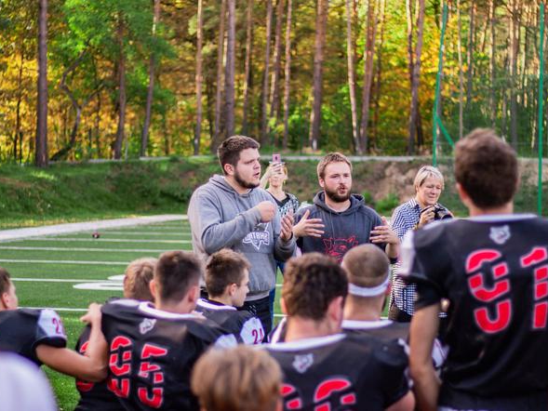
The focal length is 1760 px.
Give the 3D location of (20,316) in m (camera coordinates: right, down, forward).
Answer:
(-1.25, 0.55, 8.69)

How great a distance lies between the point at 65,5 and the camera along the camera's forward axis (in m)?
75.0

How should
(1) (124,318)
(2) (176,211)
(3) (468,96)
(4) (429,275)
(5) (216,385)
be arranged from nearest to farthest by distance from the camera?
(5) (216,385)
(4) (429,275)
(1) (124,318)
(3) (468,96)
(2) (176,211)

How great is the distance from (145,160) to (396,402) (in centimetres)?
7047

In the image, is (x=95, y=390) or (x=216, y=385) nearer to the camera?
(x=216, y=385)

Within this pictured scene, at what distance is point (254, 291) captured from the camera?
12.2 m

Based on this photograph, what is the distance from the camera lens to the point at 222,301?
9720 millimetres

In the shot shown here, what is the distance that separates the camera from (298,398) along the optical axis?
668 cm

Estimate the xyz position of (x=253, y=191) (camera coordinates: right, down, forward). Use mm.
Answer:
(-147, -104, 12683)

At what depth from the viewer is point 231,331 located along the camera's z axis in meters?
8.86

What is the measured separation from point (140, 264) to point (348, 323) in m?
2.16

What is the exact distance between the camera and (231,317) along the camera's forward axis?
9145 mm

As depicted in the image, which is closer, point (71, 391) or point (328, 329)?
point (328, 329)

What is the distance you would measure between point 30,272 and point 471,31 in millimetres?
22371

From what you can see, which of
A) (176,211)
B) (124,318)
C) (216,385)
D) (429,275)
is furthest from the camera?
(176,211)

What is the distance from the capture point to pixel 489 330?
21.4 feet

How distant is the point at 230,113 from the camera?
79201 millimetres

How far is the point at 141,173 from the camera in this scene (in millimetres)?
73834

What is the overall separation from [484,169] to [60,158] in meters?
74.1

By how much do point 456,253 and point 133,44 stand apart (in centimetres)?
7331

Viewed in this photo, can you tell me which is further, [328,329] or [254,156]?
[254,156]

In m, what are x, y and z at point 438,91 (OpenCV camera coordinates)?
(4.35, -3.01, 46.59)

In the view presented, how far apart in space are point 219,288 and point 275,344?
288cm
